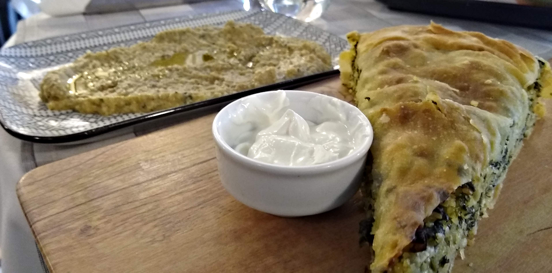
Quick check: width of the white ceramic ramekin located at (289, 179)?
a: 0.062 m b: 0.104 m
-> a
In the real world, how long is the thick white sauce located at (296, 132)?
a: 0.006 m b: 0.060 m c: 0.013 m d: 0.027 m
-> b
What distance is the white ceramic ramekin located at (289, 179) from the camera at?
a: 0.220 m b: 0.155 m
-> a
How far is the thick white sauce located at (296, 132) from where the picture was taken?
a: 0.817 m b: 0.444 m c: 0.242 m
-> c
